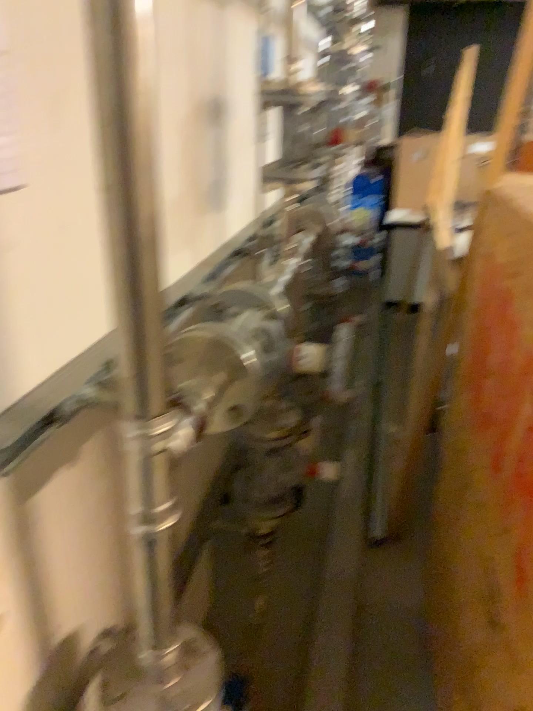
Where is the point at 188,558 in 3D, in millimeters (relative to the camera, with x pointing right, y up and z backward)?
(-199, -545, -1539)

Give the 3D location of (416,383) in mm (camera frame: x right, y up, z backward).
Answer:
(540, -127, -2123)

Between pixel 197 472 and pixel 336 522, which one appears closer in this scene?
pixel 197 472

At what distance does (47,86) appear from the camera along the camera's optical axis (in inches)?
29.7

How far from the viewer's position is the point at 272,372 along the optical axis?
98 centimetres

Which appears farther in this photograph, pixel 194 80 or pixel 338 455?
pixel 338 455

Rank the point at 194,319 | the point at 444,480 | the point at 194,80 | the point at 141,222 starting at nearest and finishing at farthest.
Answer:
the point at 141,222
the point at 194,319
the point at 194,80
the point at 444,480

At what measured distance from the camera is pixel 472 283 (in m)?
1.36

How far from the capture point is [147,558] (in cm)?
123

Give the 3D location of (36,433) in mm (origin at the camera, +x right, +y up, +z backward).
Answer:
(-296, -110, -766)

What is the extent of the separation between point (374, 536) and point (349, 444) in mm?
505

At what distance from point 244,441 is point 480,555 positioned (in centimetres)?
57

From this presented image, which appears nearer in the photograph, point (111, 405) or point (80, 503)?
point (111, 405)

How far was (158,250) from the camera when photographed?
38.5 inches

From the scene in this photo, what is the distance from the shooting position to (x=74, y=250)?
0.84 meters

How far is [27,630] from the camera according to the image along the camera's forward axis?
32.3 inches

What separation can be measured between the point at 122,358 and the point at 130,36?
1.16ft

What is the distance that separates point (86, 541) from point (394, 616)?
1.42m

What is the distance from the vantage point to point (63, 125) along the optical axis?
790 mm

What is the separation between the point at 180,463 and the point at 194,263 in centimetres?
48

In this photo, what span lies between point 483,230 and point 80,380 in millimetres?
969

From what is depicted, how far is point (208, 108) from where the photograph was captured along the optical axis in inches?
59.1

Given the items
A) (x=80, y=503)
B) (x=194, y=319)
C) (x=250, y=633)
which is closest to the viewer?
(x=80, y=503)
